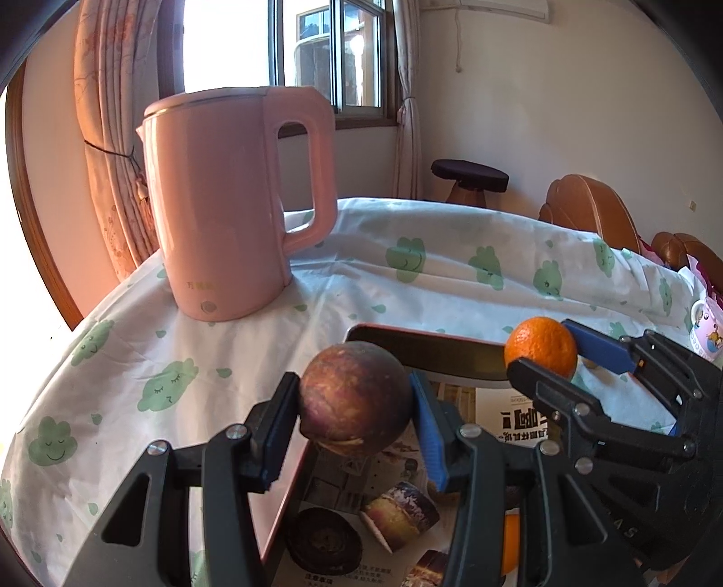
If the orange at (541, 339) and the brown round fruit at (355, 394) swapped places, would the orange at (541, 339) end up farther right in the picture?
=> No
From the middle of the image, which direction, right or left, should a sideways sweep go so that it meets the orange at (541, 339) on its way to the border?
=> Right
